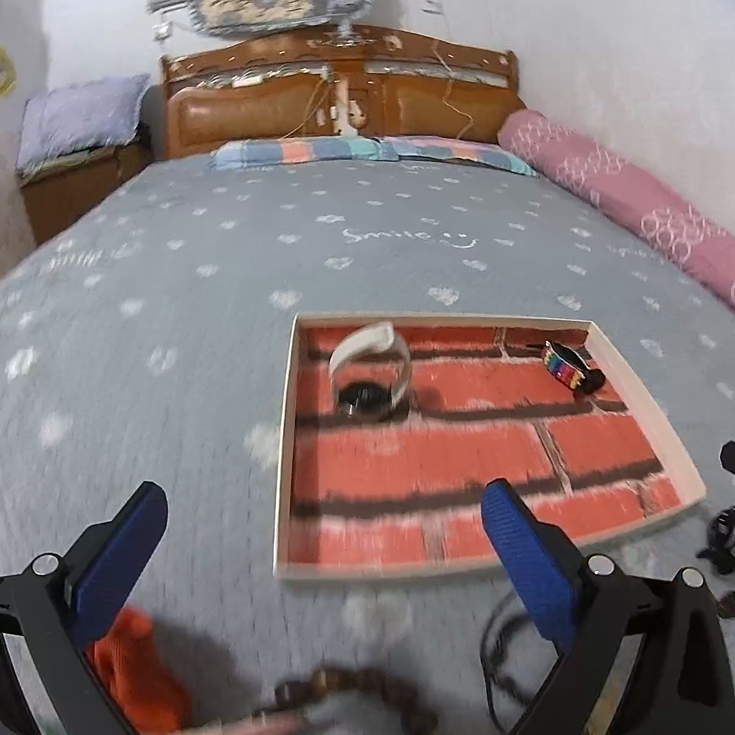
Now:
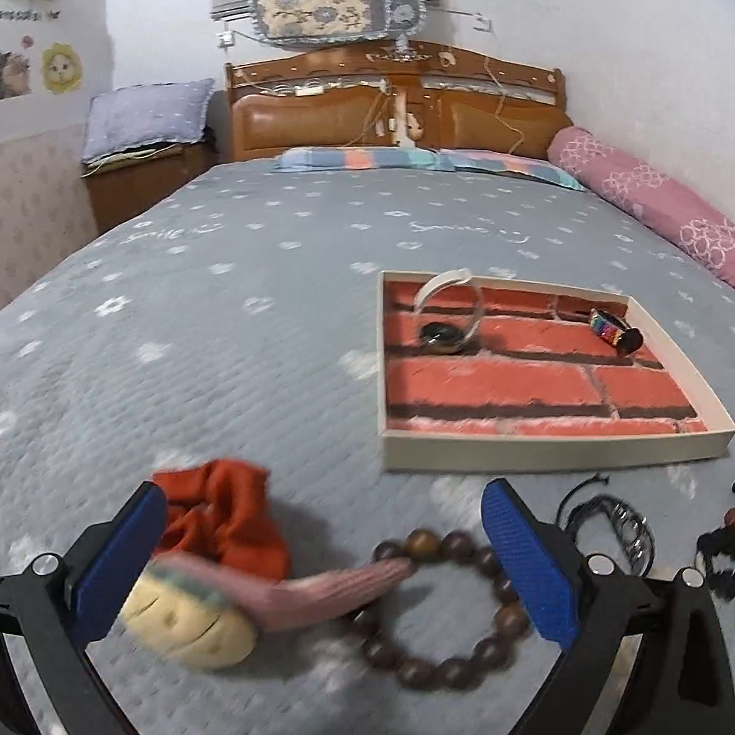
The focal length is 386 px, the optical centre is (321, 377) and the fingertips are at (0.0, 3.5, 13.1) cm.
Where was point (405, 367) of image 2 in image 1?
[319, 447]
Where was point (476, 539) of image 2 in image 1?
[387, 671]
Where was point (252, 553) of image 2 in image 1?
[144, 710]
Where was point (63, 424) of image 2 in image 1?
out of view
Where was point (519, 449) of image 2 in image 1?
[446, 556]
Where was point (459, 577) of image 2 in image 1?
[367, 711]
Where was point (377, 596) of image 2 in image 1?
out of view
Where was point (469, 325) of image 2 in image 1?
[398, 382]
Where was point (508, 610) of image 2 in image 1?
out of view
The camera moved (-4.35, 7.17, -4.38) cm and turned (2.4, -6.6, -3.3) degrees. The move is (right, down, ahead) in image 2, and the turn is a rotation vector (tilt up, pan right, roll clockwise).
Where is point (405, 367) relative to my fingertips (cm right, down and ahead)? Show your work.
In image 1: (319, 447)
Lens distortion: small
Without the rotation = (319, 447) rotated by (-2.4, 6.6, 3.3) degrees = (359, 465)
Shift in y = 465 - 367 = 98 px
Pixels from centre = 465 - 377 = 88 px
Depth = (focal length · move down - pixels from centre · move ahead) / shift = (386 · 7.17 - 88 · (-4.38)) / 98 = (2767.62 - (-385.44)) / 98 = 3153.06 / 98 = 32.2 cm
Right of the camera = (x - centre x) · depth / focal length = (405 - 321) · 32.2 / 386 = 7.0 cm
Down from the camera = (y - centre y) · depth / focal length = (367 - 377) · 32.2 / 386 = -0.8 cm
Offset = (right, down, depth) - fingertips = (7.0, -0.8, 32.2) - (0.0, 3.5, 13.1) = (7.0, -4.3, 19.1) cm
Between the fingers? no
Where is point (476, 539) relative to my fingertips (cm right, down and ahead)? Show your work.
In image 1: (387, 671)
Lens distortion: too large to triangulate
Depth ≈ 19.5 cm
Right of the camera ≈ 8.9 cm
Down from the camera ≈ 9.3 cm
Offset = (right, down, depth) - fingertips = (8.9, 9.3, 19.5) - (0.0, 3.5, 13.1) = (8.9, 5.8, 6.4) cm
Between the fingers? no
